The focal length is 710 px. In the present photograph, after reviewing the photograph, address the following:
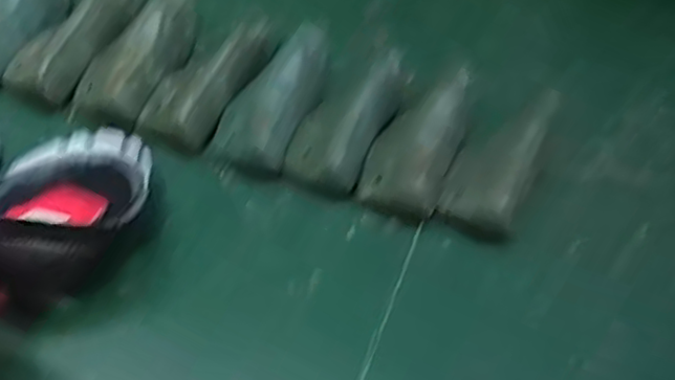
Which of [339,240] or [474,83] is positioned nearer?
[339,240]

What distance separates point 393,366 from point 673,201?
31.4 cm

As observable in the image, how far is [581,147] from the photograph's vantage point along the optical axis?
2.308 ft

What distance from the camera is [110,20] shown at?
757 millimetres

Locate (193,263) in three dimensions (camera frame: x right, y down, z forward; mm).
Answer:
(-126, 64, 618)

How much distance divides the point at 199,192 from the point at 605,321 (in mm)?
376

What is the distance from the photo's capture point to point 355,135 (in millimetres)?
651

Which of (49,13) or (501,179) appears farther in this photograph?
(49,13)

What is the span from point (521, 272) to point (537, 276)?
0.014m

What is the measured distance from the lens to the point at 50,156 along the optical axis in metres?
0.656

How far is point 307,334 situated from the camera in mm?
578

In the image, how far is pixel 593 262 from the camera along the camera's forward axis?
0.622 metres

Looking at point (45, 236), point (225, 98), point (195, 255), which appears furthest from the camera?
point (225, 98)

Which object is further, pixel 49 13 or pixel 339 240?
pixel 49 13

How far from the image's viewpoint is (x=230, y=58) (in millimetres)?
705

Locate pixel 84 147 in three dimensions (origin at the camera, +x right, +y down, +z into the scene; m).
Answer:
(-0.239, -0.041, 0.668)

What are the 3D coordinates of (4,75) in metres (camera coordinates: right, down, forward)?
(-0.345, -0.119, 0.734)

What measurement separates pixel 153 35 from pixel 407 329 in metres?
0.396

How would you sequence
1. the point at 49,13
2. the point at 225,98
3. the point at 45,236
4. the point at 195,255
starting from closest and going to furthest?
the point at 45,236, the point at 195,255, the point at 225,98, the point at 49,13

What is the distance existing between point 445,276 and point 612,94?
0.969 feet

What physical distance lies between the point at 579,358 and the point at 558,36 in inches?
15.40

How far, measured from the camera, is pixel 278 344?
22.48 inches

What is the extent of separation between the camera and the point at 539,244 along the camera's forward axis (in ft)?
2.100
